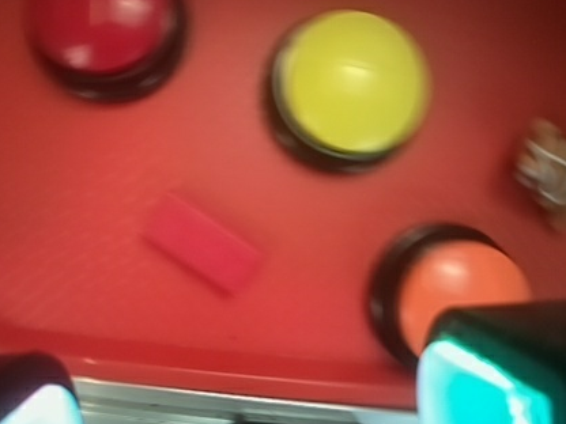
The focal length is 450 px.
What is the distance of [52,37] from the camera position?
0.698ft

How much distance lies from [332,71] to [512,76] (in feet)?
0.397

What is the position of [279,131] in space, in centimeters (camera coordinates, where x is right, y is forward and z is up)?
(-0.2, 25.2, 4.5)

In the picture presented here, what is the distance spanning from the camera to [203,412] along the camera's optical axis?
0.234 meters

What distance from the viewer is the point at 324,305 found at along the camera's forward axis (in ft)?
0.833

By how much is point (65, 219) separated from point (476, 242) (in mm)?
221

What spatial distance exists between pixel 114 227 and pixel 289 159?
0.103 metres

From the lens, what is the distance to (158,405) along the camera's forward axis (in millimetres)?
232

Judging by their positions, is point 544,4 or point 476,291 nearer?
point 476,291

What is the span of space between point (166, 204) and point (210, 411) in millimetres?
113

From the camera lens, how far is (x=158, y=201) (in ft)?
0.798

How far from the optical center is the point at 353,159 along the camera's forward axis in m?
0.240

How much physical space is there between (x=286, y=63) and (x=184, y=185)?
0.084 m

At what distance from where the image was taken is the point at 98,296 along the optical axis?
0.239 m

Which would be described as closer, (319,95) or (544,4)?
(319,95)

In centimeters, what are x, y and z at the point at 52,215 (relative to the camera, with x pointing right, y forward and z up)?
(-12.6, 23.7, -0.2)

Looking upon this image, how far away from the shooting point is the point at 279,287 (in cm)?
25.1

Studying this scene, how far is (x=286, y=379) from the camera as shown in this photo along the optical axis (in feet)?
0.782

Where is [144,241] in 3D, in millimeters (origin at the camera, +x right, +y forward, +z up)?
(-76, 243, -16)

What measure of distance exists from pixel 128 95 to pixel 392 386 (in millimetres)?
215
